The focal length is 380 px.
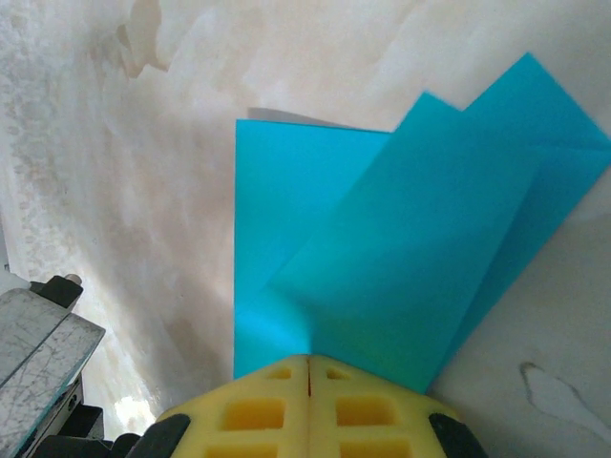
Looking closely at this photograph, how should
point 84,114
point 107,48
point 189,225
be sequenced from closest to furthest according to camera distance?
1. point 189,225
2. point 107,48
3. point 84,114

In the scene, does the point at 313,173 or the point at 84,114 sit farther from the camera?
the point at 84,114

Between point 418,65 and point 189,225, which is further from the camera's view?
point 189,225

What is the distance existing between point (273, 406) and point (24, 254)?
487 millimetres

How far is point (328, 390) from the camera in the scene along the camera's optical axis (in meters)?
0.07

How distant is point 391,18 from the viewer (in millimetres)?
66

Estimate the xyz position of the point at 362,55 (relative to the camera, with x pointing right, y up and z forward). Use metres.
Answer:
(0.011, 0.034, 0.072)

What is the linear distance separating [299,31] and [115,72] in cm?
11.2

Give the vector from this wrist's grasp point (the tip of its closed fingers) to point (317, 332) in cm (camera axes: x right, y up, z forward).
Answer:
(0.2, 1.0, 0.3)

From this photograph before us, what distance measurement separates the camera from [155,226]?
15.3 cm

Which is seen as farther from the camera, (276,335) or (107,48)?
(107,48)

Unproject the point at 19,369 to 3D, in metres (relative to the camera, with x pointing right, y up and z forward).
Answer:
(-0.056, -0.027, 0.072)

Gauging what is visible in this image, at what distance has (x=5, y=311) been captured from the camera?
3.14 inches

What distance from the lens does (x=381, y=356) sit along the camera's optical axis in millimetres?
82

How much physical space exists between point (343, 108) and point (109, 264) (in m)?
0.18

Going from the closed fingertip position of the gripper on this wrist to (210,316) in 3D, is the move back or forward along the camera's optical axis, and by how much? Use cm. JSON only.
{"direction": "forward", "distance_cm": 3.9}

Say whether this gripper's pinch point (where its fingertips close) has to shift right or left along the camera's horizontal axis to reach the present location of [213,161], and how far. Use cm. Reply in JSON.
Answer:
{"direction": "left", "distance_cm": 2.9}

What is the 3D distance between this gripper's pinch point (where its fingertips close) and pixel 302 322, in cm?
1.3

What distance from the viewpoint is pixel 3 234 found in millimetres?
547

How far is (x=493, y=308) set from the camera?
0.06 meters

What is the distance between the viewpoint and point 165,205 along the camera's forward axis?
5.65 inches

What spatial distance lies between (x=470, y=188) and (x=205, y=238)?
8.8 cm

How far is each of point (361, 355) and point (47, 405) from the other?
64 millimetres

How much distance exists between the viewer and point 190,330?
145mm

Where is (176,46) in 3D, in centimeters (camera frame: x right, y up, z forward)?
(-4.2, 6.0, 11.9)

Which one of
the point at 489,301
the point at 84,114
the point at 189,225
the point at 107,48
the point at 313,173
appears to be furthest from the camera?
the point at 84,114

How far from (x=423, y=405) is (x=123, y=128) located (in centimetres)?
15.7
